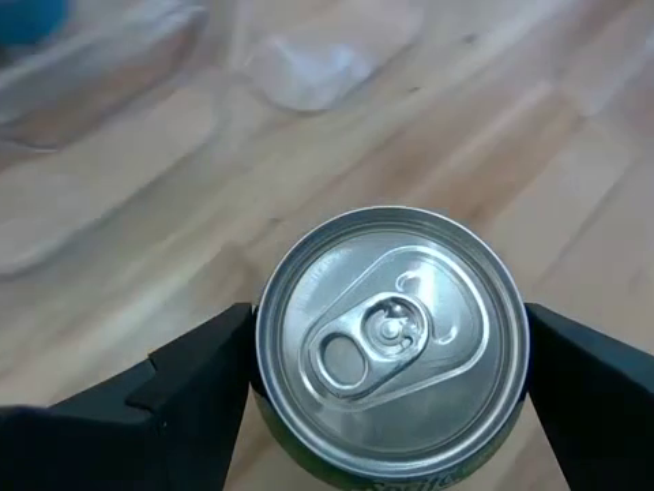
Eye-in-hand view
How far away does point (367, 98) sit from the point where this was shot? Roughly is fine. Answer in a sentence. Point (367, 98) is at a depth of 11in.
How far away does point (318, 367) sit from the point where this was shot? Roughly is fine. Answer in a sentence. Point (318, 367) is at a depth of 3in.
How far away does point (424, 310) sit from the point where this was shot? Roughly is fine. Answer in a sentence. Point (424, 310) is at a depth of 3in.
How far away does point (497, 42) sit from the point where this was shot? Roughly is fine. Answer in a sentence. Point (497, 42) is at a depth of 13in.
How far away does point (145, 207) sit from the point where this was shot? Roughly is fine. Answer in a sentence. Point (145, 207) is at a depth of 9in.
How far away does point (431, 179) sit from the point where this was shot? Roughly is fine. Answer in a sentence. Point (431, 179) is at a depth of 10in.
